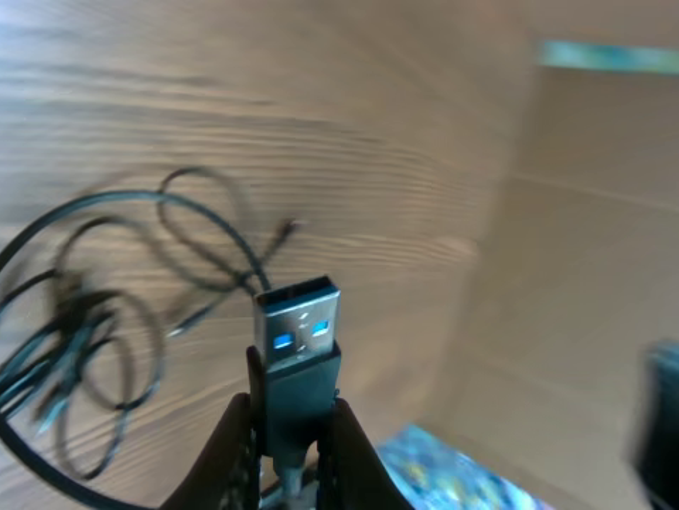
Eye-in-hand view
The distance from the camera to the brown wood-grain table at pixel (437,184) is 0.72 m.
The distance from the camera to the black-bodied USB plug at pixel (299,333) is 0.08 m.
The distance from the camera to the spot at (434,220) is 0.76 m.
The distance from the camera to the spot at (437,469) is 1.08 m.
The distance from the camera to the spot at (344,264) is 0.58 m.
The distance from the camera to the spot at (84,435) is 0.35 m.
